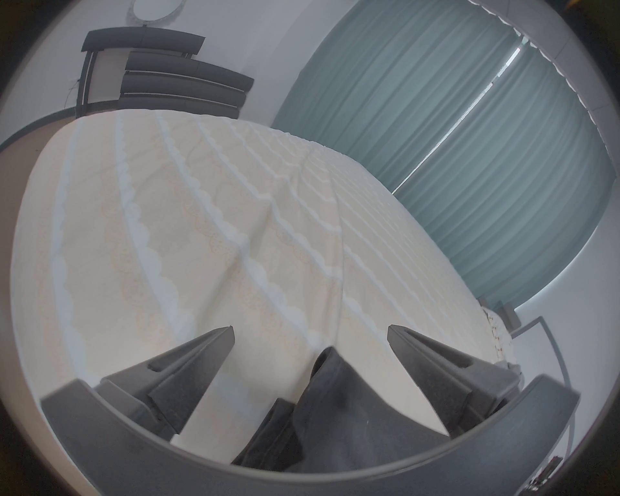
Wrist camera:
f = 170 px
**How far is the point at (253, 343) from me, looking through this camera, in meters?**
approximately 0.110 m

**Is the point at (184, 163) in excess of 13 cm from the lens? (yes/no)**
yes

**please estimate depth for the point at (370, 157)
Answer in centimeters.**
approximately 134.0 cm

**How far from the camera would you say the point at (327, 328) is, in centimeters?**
approximately 15.0 cm

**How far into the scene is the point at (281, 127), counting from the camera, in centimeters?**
approximately 181.2 cm

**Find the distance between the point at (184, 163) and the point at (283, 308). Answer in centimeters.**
approximately 22.2 cm

